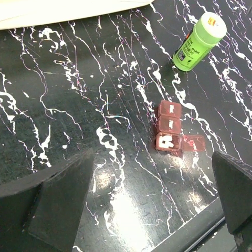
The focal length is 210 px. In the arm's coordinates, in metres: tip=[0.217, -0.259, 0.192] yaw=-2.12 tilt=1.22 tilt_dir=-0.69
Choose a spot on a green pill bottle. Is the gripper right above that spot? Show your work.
Green pill bottle: at (199, 42)
Where the gripper would land: (109, 176)
Gap right in the picture: about 0.117 m
Gap up in the picture: about 0.217 m
Picture right, in the arm's axes = (cos(yaw), sin(yaw)) = (cos(-2.12), sin(-2.12)) = (-0.522, -0.853)
Picture up, in the arm's axes = (-sin(yaw), cos(yaw)) = (0.853, -0.522)
Move = gap right * picture right + gap up * picture up = 0.117 * (-0.522, -0.853) + 0.217 * (0.853, -0.522) = (0.124, -0.213) m
New position = tip + move = (0.217, -0.259) + (0.124, -0.213) = (0.341, -0.472) m
Distance to move = sqrt(0.124^2 + (-0.213)^2) = 0.246 m
Lined up (within 0.02 m)? 0.246 >= 0.02, so no
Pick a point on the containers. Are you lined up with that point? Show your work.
Containers: at (169, 123)
Where the gripper would land: (109, 176)
Gap right in the picture: about 0.089 m
Gap up in the picture: about 0.088 m
Picture right, in the arm's axes = (cos(yaw), sin(yaw)) = (cos(-2.12), sin(-2.12)) = (-0.522, -0.853)
Picture up, in the arm's axes = (-sin(yaw), cos(yaw)) = (0.853, -0.522)
Move = gap right * picture right + gap up * picture up = 0.089 * (-0.522, -0.853) + 0.088 * (0.853, -0.522) = (0.029, -0.122) m
New position = tip + move = (0.217, -0.259) + (0.029, -0.122) = (0.246, -0.381) m
Distance to move = sqrt(0.029^2 + (-0.122)^2) = 0.125 m
Lined up (within 0.02 m)? 0.125 >= 0.02, so no
